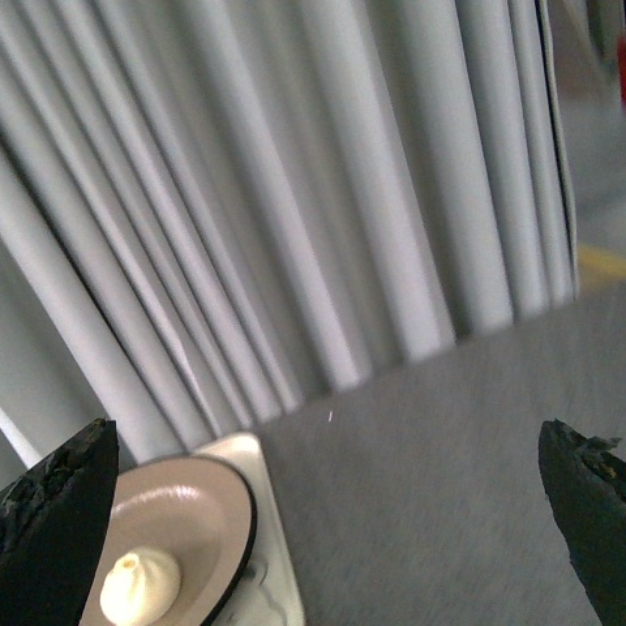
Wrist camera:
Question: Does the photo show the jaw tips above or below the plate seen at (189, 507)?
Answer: In the photo, the jaw tips are above the plate seen at (189, 507).

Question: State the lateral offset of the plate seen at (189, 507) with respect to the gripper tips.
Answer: 8.9 cm left, more or less.

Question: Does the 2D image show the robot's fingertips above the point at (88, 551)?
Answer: Yes.

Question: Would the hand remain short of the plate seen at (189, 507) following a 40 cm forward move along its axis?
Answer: No

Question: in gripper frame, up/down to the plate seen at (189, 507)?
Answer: Approximately 33.6 cm down.

